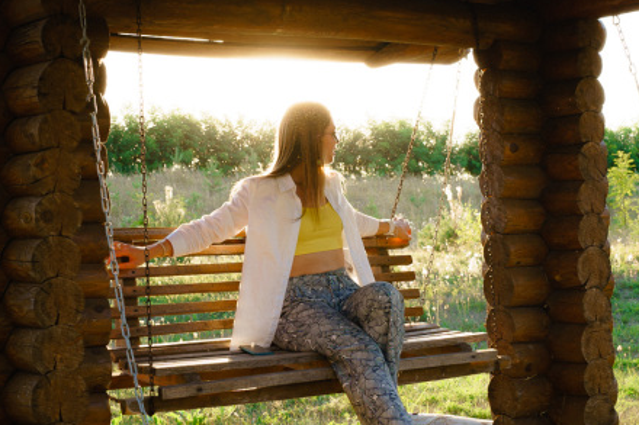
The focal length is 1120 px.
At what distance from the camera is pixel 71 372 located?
5.39 metres

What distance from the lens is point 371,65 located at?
780 centimetres

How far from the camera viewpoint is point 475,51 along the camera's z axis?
702cm

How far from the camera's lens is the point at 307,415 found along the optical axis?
9.42 meters

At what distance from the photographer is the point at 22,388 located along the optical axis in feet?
17.8

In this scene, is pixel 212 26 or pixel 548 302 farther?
pixel 548 302

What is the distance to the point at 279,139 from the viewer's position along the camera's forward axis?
20.2 ft

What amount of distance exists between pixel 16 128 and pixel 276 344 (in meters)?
1.76

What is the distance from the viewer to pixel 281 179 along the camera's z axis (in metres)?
6.14

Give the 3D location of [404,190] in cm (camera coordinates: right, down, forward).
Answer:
(163, -42, 2149)

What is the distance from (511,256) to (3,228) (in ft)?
10.4

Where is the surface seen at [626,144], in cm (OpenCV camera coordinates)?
(795, -177, 2876)

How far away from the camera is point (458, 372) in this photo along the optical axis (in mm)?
6265

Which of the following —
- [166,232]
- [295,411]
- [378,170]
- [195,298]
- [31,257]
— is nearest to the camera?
[31,257]

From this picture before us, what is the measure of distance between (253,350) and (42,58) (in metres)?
1.86

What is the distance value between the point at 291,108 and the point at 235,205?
61 centimetres

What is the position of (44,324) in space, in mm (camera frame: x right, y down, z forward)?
(-1288, 522, 5316)

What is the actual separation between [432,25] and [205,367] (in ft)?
8.55

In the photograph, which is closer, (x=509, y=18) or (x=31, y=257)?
(x=31, y=257)

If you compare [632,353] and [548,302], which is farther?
[632,353]

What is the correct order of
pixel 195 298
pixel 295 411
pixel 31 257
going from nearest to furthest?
1. pixel 31 257
2. pixel 295 411
3. pixel 195 298

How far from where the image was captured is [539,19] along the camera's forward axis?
7.19 meters

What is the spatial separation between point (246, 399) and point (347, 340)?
619 mm
